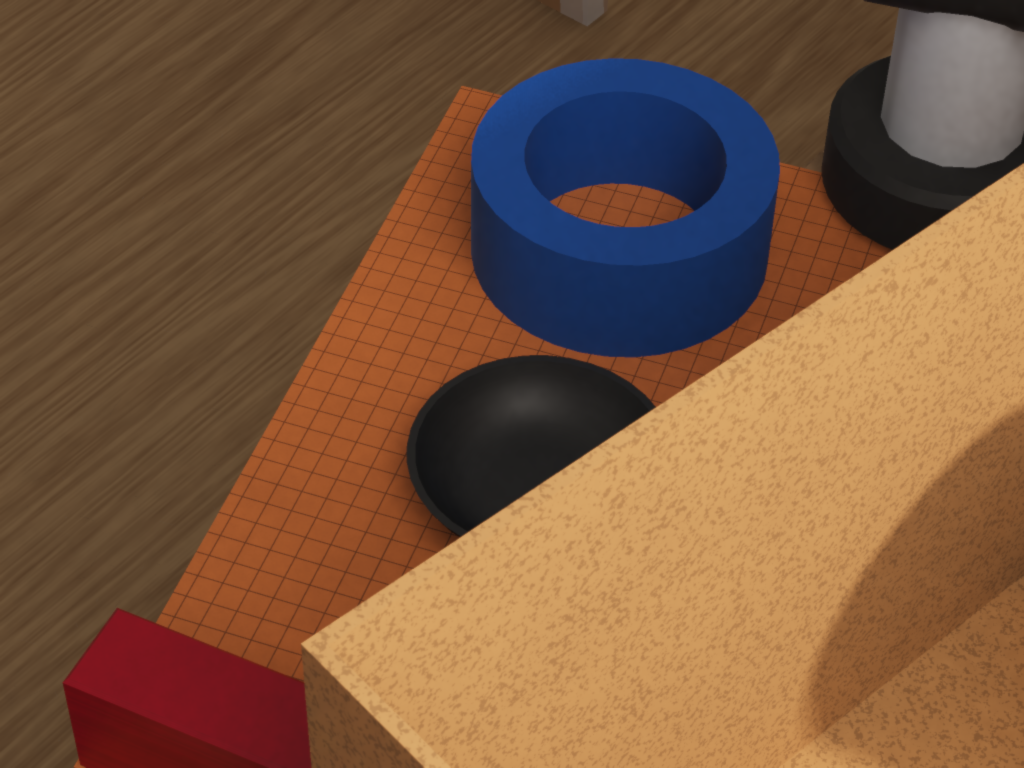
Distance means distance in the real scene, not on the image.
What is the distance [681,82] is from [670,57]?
55.83 inches

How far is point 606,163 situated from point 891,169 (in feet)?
0.372

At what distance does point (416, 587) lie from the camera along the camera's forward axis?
52.9 cm

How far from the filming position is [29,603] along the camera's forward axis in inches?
72.77

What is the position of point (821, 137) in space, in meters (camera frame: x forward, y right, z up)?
(2.237, 0.294, 0.234)

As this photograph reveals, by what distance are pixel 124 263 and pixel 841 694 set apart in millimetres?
1441

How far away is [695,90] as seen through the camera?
0.910m

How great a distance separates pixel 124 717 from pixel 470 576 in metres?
0.213

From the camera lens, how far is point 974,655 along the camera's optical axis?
0.786m

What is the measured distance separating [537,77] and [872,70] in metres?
0.137

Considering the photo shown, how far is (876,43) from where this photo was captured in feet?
7.655

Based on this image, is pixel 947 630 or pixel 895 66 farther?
pixel 895 66

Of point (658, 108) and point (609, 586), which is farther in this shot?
point (658, 108)

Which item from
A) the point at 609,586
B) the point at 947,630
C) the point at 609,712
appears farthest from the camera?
the point at 947,630

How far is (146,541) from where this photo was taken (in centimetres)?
189.2

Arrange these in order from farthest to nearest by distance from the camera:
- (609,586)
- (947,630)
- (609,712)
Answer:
1. (947,630)
2. (609,712)
3. (609,586)

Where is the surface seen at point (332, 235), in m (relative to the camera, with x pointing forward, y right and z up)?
(2.136, -0.163, 0.135)

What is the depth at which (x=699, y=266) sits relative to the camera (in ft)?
2.798

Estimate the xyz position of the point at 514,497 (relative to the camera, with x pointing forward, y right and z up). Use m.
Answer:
(0.827, 0.001, -0.040)

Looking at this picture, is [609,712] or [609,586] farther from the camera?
[609,712]

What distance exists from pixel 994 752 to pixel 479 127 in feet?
0.999

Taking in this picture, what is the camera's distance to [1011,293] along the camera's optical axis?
66.2 cm

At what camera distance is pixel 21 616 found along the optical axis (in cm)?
184.0
